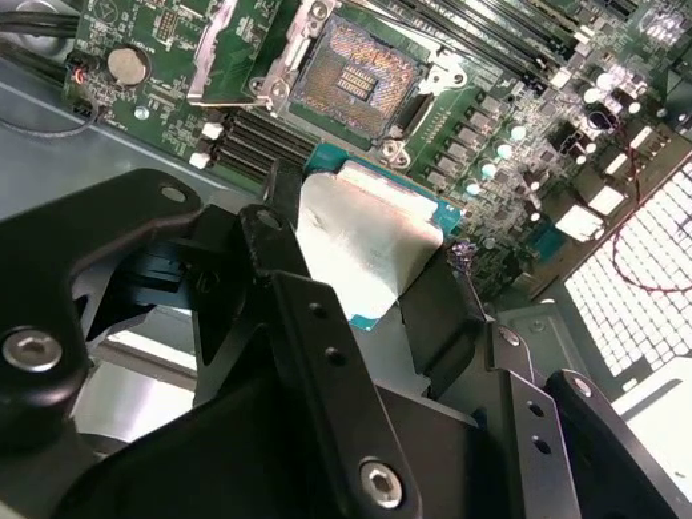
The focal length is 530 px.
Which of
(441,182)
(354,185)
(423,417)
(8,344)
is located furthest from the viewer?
(441,182)

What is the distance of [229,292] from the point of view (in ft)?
0.35

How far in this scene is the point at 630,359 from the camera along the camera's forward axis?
10.18 inches

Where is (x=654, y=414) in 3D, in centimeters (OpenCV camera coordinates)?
(13.9, 7.0, 24.1)

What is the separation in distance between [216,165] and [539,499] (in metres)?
0.28

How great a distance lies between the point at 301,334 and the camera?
0.08m

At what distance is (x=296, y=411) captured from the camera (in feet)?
0.24

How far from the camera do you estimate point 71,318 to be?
2.65 inches

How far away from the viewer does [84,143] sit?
0.915ft

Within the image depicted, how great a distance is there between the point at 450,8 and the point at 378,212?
167mm

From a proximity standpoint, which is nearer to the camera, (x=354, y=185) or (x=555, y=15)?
(x=354, y=185)

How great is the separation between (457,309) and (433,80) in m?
0.19

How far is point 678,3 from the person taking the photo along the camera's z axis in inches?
10.49

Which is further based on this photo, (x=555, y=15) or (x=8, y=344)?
(x=555, y=15)

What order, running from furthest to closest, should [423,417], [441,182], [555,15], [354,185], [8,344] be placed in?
[441,182], [555,15], [354,185], [423,417], [8,344]

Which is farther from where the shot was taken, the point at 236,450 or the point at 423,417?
the point at 423,417

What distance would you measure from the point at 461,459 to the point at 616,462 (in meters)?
0.03

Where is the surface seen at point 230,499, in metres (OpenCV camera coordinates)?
(-0.014, 0.028, 0.061)

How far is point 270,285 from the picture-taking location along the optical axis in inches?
3.53

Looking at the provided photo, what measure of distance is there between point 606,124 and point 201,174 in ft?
0.76

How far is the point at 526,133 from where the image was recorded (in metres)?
0.30

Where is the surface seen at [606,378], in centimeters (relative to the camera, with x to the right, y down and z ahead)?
(13.0, 5.9, 26.6)

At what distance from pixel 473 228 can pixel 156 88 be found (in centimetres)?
20.9
